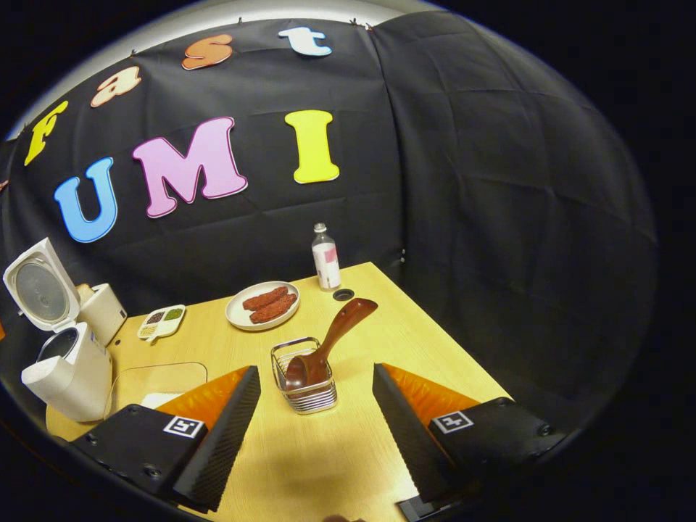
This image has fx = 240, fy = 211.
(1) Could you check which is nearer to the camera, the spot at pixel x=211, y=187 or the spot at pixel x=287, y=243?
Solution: The spot at pixel x=211, y=187 is closer to the camera.
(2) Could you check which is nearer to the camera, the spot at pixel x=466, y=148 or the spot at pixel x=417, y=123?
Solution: The spot at pixel x=466, y=148 is closer to the camera.
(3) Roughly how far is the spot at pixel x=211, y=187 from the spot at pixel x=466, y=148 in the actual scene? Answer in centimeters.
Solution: Around 84.6 centimeters, point to point.
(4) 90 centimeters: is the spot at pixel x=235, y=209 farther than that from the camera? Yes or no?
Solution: no
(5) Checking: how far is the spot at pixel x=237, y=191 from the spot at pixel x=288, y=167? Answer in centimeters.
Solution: The distance is about 19.0 centimeters.
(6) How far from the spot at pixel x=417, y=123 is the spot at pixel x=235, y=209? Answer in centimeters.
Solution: roughly 75.5 centimeters
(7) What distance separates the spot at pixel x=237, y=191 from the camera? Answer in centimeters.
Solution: Depth: 65.8 centimeters.
